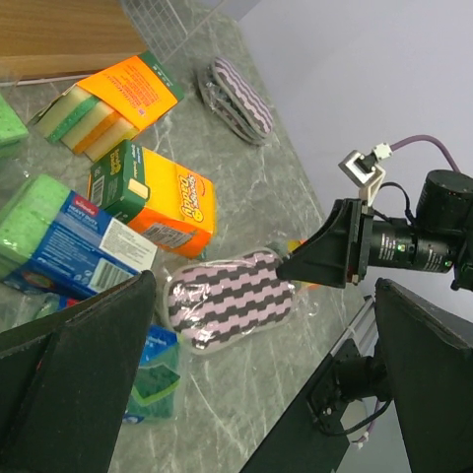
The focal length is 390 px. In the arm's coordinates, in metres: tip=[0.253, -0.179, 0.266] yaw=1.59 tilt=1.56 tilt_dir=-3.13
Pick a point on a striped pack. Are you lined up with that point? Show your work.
Striped pack: at (231, 300)
Spot straight below the gripper: (0, 401)
Gap right in the picture ≈ 0.155 m
Gap up in the picture ≈ 0.131 m
Picture right, in the arm's axes = (cos(yaw), sin(yaw)) = (cos(1.59), sin(1.59)) = (-0.019, 1.000)
Picture up, in the arm's axes = (-sin(yaw), cos(yaw)) = (-1.000, -0.019)
Move = gap right × picture right + gap up × picture up = 0.155 × (-0.019, 1.000) + 0.131 × (-1.000, -0.019) = (-0.134, 0.153) m
Target = tip + move = (0.253, -0.179) + (-0.134, 0.153) = (0.119, -0.026) m
Distance to move = √((-0.134)² + 0.153²) = 0.203 m
Lined up (within 0.02 m)? 0.203 ≥ 0.02, so no
